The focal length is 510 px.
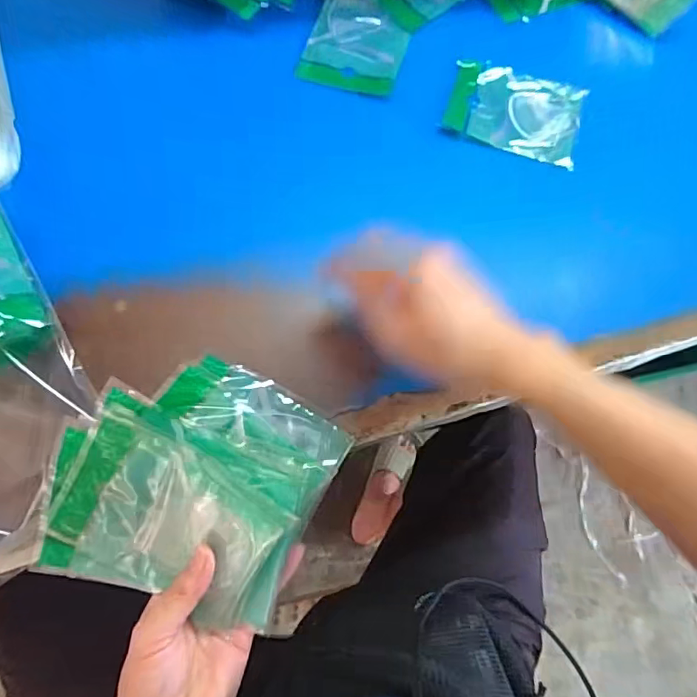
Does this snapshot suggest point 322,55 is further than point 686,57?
No

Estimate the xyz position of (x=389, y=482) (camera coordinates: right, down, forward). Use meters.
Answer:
(0.081, 0.265, 1.002)

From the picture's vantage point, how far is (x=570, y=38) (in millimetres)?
584

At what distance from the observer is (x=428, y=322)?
33.2 cm

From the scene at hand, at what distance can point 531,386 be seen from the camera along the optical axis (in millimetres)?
314

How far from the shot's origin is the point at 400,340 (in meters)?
0.337

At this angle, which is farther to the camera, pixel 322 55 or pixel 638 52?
pixel 638 52

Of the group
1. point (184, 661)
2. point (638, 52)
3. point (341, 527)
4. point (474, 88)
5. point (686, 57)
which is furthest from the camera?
point (341, 527)

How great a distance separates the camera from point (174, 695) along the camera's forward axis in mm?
310

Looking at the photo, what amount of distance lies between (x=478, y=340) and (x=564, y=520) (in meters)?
0.919

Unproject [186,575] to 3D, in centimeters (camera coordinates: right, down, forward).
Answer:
(-10.3, 14.5, 32.4)

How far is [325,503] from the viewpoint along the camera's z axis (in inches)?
42.00

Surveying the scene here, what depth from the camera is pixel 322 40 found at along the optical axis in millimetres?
527

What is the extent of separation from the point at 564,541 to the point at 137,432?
1012 mm

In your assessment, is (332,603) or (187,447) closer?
(187,447)

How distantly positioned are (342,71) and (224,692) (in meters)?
0.547

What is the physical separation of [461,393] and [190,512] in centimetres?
22.5

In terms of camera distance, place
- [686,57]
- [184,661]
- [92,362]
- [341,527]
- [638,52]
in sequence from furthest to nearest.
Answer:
[341,527] → [686,57] → [638,52] → [92,362] → [184,661]

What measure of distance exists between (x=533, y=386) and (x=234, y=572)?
225 millimetres

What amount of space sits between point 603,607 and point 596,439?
95.0 centimetres

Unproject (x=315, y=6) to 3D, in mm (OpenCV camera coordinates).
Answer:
(-35, -362, 538)

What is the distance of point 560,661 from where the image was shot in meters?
1.023

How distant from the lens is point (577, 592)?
1.043 metres
